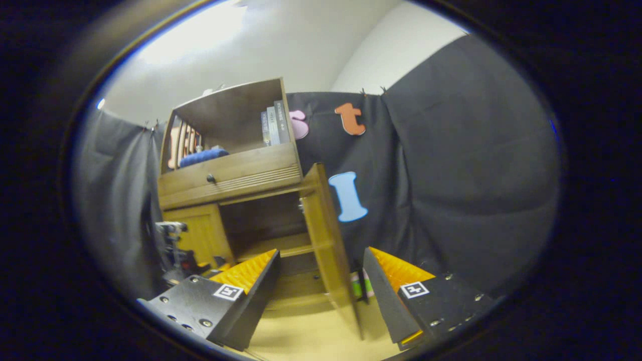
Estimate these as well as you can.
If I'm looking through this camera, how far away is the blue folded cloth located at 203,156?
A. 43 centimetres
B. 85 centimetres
A
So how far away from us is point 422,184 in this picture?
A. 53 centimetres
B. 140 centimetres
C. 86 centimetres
C
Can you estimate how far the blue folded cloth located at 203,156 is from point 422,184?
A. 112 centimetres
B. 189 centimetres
A
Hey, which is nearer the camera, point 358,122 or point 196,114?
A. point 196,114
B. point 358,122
A
